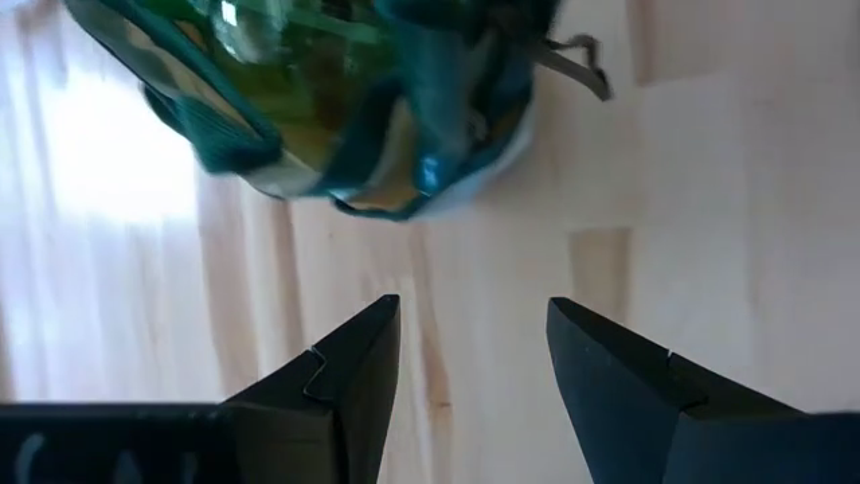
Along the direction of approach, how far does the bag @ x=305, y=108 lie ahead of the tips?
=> 2.6 inches
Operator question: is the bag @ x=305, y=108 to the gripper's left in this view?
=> yes
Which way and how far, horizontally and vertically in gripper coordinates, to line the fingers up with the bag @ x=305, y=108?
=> left: 2.2 inches / up: 1.9 inches
